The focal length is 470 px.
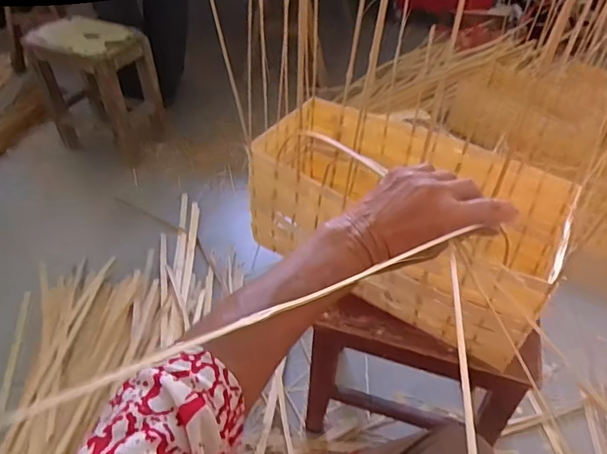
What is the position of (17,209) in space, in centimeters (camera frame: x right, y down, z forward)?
(-92.7, -5.8, 150.9)

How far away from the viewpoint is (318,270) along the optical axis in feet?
1.169

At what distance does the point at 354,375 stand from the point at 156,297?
502mm

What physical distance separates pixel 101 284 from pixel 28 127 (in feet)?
2.691

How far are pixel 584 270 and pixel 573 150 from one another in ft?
1.292

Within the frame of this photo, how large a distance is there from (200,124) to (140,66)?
373 millimetres

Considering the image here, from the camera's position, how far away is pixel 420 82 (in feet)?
6.343

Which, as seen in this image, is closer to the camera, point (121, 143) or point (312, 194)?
point (312, 194)

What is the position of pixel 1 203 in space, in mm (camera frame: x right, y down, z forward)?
(-972, -76, 1496)

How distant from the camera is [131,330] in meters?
1.048

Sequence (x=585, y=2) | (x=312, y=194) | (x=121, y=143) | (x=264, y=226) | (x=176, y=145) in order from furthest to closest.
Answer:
(x=585, y=2)
(x=176, y=145)
(x=121, y=143)
(x=264, y=226)
(x=312, y=194)

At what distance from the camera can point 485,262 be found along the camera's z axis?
0.517 meters

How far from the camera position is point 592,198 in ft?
3.884

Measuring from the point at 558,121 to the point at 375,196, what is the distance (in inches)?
48.87

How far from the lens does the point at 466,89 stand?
5.568 feet

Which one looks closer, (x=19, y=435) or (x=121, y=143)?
(x=19, y=435)

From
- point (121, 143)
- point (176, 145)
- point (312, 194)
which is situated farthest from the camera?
point (176, 145)

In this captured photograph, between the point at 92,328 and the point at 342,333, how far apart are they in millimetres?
668

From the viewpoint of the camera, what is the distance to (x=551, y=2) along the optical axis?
2201 mm

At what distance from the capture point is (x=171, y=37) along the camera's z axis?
166.5cm

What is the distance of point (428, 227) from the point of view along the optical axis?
37.2 cm

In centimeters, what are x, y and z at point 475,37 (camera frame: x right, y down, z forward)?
(79.4, -87.5, 218.1)
